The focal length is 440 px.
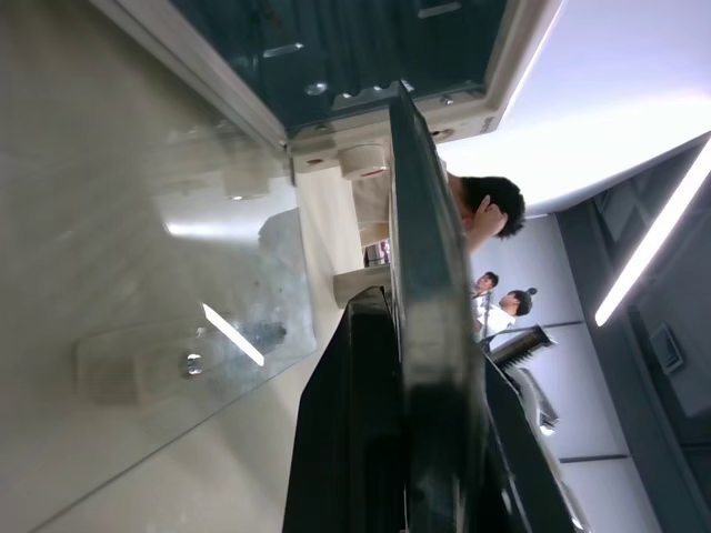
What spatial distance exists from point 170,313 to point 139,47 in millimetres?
101

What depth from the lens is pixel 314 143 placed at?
0.325m

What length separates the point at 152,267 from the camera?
0.154 metres

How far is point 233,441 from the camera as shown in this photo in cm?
18.9

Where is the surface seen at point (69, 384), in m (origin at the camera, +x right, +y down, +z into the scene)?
(-0.077, 0.032, 0.117)

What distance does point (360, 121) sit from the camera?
32.2 cm

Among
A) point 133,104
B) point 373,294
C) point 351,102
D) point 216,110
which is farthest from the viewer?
point 351,102

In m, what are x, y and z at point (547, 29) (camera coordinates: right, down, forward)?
(0.112, -0.139, 0.252)

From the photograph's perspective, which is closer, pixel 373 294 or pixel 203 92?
pixel 373 294

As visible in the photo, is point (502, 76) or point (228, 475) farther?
point (502, 76)

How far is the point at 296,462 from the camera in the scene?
0.061 m

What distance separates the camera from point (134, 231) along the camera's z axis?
0.148 m

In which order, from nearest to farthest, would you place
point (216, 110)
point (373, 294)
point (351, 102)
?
point (373, 294) < point (216, 110) < point (351, 102)

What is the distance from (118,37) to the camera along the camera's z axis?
0.153 meters

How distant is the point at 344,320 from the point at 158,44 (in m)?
0.154

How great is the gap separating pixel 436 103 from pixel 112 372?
0.865 feet

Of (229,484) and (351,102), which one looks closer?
(229,484)

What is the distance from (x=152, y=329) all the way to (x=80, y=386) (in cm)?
3.2

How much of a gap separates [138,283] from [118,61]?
7.9 cm

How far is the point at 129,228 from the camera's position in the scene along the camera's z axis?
0.478ft

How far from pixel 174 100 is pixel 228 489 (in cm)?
16.5

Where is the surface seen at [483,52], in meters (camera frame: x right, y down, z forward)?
(0.086, -0.144, 0.290)

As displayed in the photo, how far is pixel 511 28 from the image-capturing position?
264 millimetres
